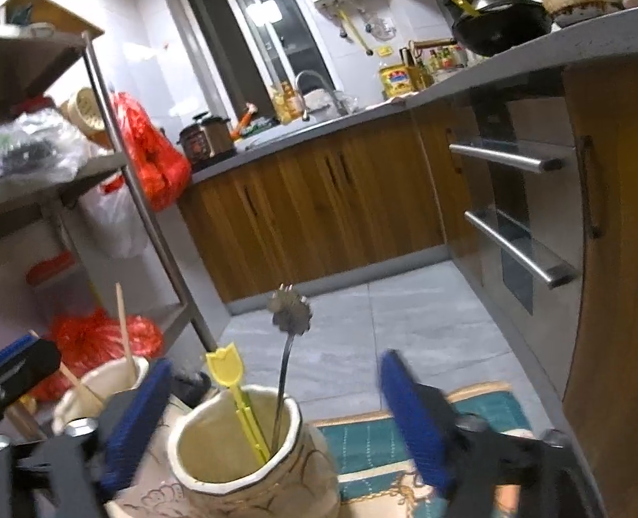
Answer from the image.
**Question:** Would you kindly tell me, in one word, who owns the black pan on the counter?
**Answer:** Unknown

**Question:** How far back from the lens is the yellow plastic utensil at (x=239, y=396) (inches)? A rough figure will do. Answer in a sentence.
**Answer:** The depth is 7 inches.

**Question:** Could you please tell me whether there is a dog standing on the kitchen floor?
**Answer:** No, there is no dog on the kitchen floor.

**Question:** What's the distance to the utensil holder at (x=256, y=487) from the camera position (inches)? A rough figure will do. Answer in a sentence.
**Answer:** It's 5 inches away.

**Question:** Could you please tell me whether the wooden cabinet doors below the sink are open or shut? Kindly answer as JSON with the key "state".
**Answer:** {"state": "shut"}

**Question:** What is the distance between the camera and the printed placemat at (x=480, y=402) (inches)? A rough figure will do. Answer in a sentence.
**Answer:** Its depth is about 9 inches.

